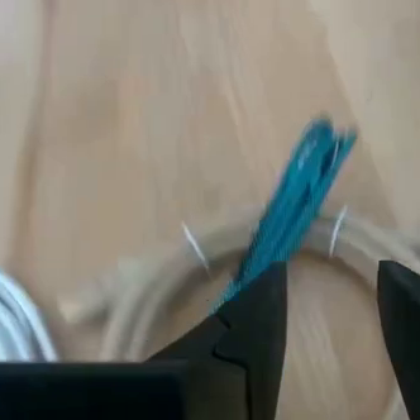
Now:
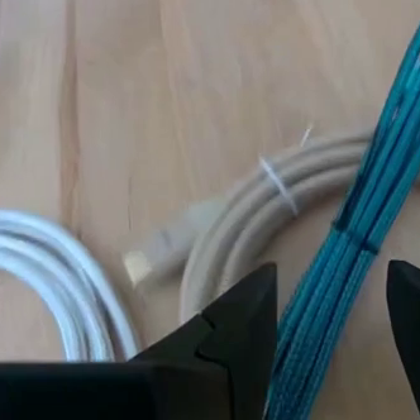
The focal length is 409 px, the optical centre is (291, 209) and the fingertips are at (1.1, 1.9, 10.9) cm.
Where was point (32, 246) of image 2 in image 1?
out of view
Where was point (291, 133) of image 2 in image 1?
[211, 205]
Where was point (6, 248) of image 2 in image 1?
out of view
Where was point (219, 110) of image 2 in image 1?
[156, 183]
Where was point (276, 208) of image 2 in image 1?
[190, 264]
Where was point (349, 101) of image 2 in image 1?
[259, 182]
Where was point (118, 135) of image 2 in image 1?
[68, 199]
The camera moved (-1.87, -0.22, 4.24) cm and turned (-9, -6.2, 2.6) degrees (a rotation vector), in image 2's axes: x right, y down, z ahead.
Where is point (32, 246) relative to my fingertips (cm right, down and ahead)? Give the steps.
In image 1: out of view, so can't triangulate
Depth by eye ≈ 15.1 cm
Right of the camera = (x - centre x) * depth / focal length = (32 - 291) * 15.1 / 409 = -9.6 cm
Down from the camera = (y - centre y) * depth / focal length = (246 - 209) * 15.1 / 409 = 1.4 cm
Offset = (right, down, depth) - fingertips = (-9.6, 1.4, 15.1) - (1.1, 1.9, 10.9) = (-10.7, -0.5, 4.2) cm
Is that point where the fingertips would close? no
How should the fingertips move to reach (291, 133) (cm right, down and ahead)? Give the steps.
In image 1: (211, 205)
Lens distortion: small
Without the rotation = (211, 205) rotated by (9, 6.2, -2.6) degrees = (254, 143)
Disparity in x = 254 - 291 = -37 px
Pixels from centre = 254 - 291 = -37 px
Depth = (focal length * move right - pixels from centre * move ahead) / disparity = (409 * (-1.87) - (-37) * 4.24) / (-37) = (-764.83 - (-156.88)) / (-37) = -607.95 / (-37) = 16.4 cm
Right of the camera = (x - centre x) * depth / focal length = (291 - 291) * 16.4 / 409 = 0.0 cm
Down from the camera = (y - centre y) * depth / focal length = (133 - 209) * 16.4 / 409 = -3.0 cm
Offset = (right, down, depth) - fingertips = (0.0, -3.0, 16.4) - (1.1, 1.9, 10.9) = (-1.1, -4.9, 5.5) cm
Is that point where the fingertips would close? no
